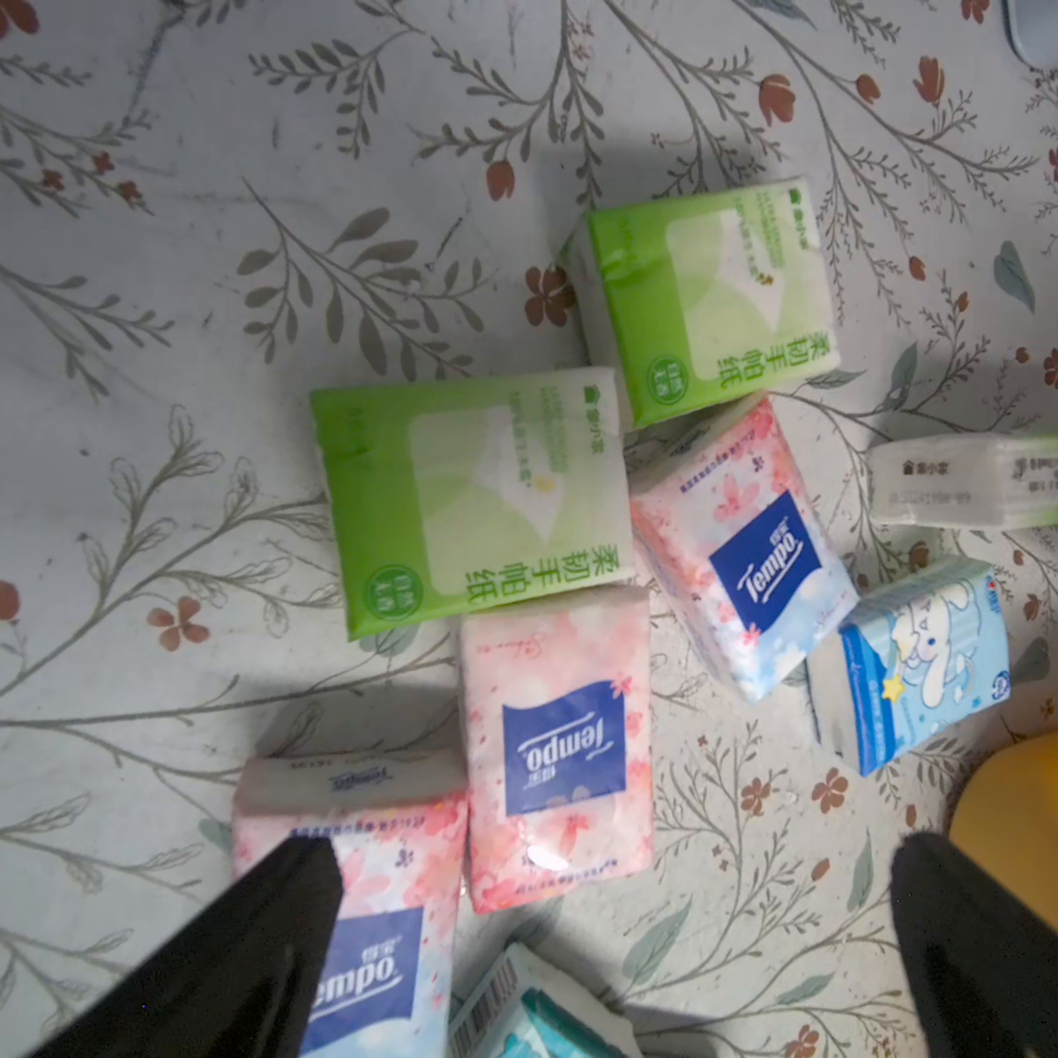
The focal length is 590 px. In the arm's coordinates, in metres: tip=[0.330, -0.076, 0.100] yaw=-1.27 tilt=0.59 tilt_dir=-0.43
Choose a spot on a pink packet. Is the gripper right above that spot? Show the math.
Pink packet: at (554, 746)
Going straight down, the gripper lands at: (511, 737)
Gap right in the image ≈ 0.011 m
Gap up in the image ≈ -0.003 m
Image right, in the arm's axes = (cos(yaw), sin(yaw)) = (cos(-1.27), sin(-1.27)) = (0.296, -0.955)
Image up, in the arm's axes = (-sin(yaw), cos(yaw)) = (0.955, 0.296)
Move = gap right × image right + gap up × image up = 0.011 × (0.296, -0.955) + (-0.003) × (0.955, 0.296) = (0.000, -0.011) m
New position = tip + move = (0.330, -0.076) + (0.000, -0.011) = (0.330, -0.087) m
Length of the move = √(0.000² + (-0.011)²) = 0.011 m
Lined up (within 0.02 m)? 0.011 < 0.02, so yes
